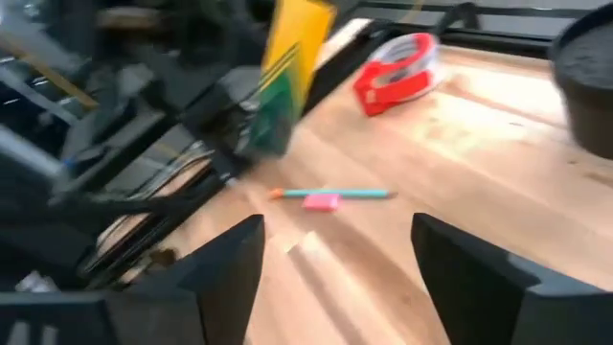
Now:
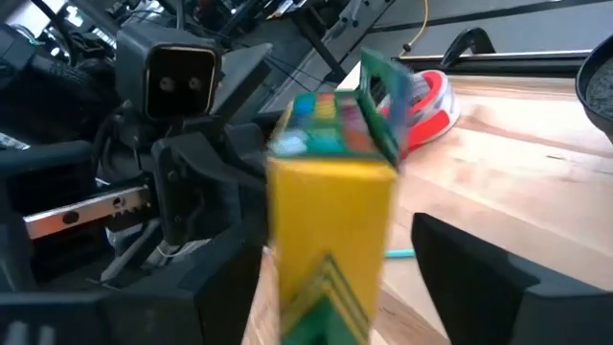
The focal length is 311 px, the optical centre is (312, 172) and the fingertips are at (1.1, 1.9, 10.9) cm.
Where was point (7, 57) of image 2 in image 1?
out of view
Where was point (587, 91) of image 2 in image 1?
[558, 59]
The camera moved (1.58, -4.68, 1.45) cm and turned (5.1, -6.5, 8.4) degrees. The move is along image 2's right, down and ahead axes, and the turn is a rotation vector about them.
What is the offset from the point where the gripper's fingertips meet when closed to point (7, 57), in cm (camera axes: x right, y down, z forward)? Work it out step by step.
Same point in image 1: out of view, so can't triangulate
Depth by eye ~ 17.4 cm
Right of the camera ~ -17.3 cm
Down from the camera ~ -6.5 cm
From the fingertips = (right, down, depth) - fingertips = (-17.3, -6.5, 17.4) - (1.1, 1.9, 10.9) = (-18.4, -8.4, 6.5) cm
If I closed now, would that point be between the fingertips? no
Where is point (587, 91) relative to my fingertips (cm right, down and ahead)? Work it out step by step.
Same point in image 1: (558, 59)
Lens distortion: small
Corrected for the turn = (558, 59) rotated by (-5.1, 6.5, -8.4) degrees = (592, 41)
Parallax in y = 41 - 91 = -50 px
Pixels from centre = 41 - 172 = -131 px
Depth = (focal length * move down - pixels from centre * move ahead) / parallax = (311 * (-4.68) - (-131) * 1.45) / (-50) = (-1455.48 - (-189.95)) / (-50) = -1265.53 / (-50) = 25.3 cm
Right of the camera ~ 22.7 cm
Down from the camera ~ -6.7 cm
From the fingertips = (right, down, depth) - fingertips = (22.7, -6.7, 25.3) - (1.1, 1.9, 10.9) = (21.6, -8.6, 14.4) cm
If I closed now, would that point be between the fingertips? no
